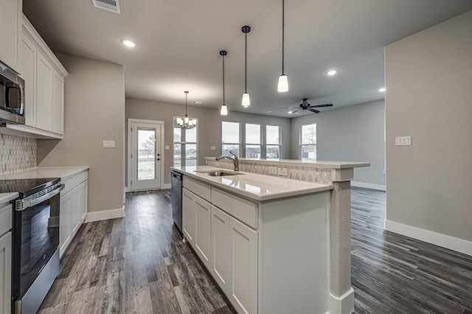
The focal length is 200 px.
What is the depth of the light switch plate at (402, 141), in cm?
278.1
